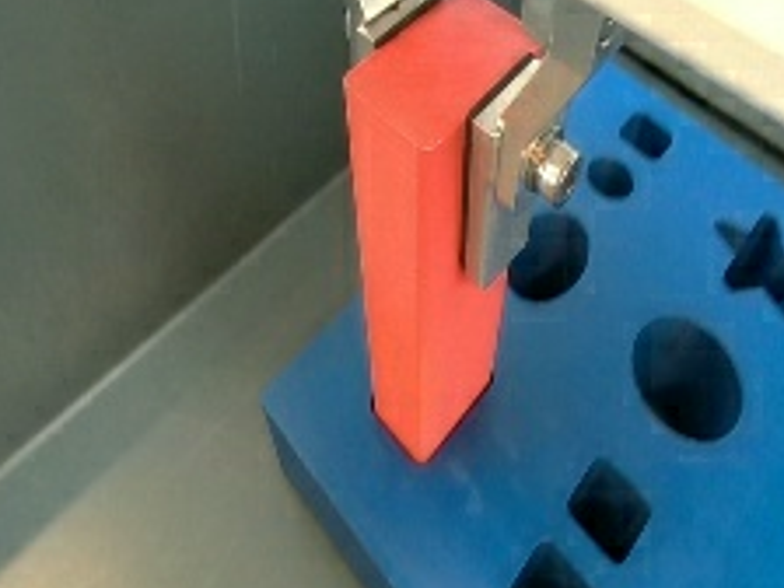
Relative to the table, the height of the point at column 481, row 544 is 5 cm.
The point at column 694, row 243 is 5 cm above the table.
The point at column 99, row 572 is 0 cm above the table.
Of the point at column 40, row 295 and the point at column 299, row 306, the point at column 299, row 306 is lower.
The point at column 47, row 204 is 6 cm above the table.
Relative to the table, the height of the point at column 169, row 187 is 5 cm.
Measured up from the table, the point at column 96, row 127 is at 8 cm.
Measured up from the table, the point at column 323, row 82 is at 4 cm.
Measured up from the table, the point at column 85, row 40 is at 10 cm.
